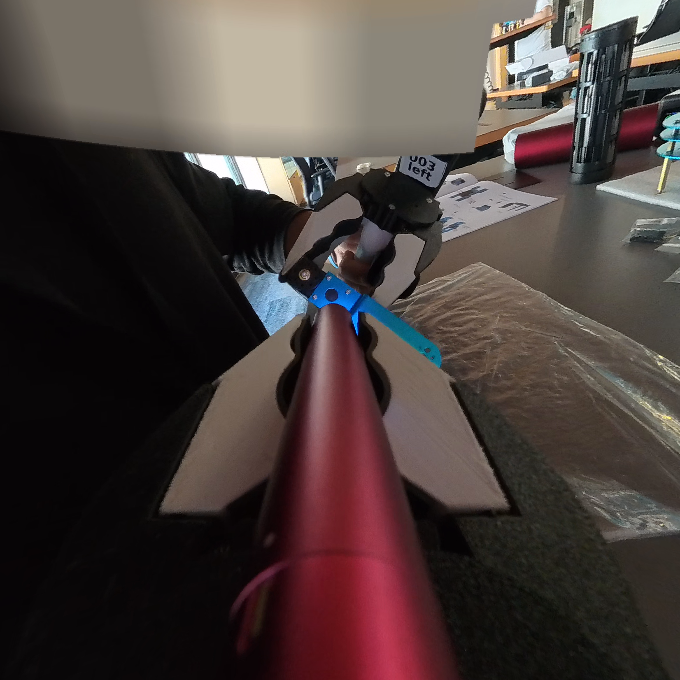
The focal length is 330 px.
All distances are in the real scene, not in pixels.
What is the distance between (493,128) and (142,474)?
1.437m

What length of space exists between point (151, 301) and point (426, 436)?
21.5cm

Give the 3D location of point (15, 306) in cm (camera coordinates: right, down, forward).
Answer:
(-15.3, -1.5, 15.6)

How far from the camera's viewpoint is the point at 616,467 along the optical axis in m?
0.176

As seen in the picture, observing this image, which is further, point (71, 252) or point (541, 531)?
point (71, 252)

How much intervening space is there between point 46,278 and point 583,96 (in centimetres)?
64.5

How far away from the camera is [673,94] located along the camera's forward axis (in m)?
0.548

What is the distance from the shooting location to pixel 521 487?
0.066 metres

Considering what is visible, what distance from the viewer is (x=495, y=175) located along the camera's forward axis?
69.5 centimetres

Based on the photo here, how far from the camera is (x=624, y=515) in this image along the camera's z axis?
15.7 cm

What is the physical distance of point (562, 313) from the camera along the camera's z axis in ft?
0.950

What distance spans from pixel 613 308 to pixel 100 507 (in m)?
0.350

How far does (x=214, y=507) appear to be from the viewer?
62 mm

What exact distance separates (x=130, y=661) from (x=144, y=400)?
191mm

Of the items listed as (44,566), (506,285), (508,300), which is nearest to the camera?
(44,566)

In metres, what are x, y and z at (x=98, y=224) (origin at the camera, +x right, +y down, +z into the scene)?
(-0.147, -0.069, 0.204)

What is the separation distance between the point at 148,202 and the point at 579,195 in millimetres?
548

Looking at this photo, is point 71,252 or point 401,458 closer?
point 401,458

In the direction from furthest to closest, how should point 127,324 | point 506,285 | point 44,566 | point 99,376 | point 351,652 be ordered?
point 506,285, point 127,324, point 99,376, point 44,566, point 351,652

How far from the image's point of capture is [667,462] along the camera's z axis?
6.71 inches

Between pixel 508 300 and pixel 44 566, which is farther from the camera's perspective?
pixel 508 300

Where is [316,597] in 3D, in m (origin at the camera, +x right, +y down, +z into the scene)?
(-0.003, 0.030, 0.038)

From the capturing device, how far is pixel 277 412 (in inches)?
3.30
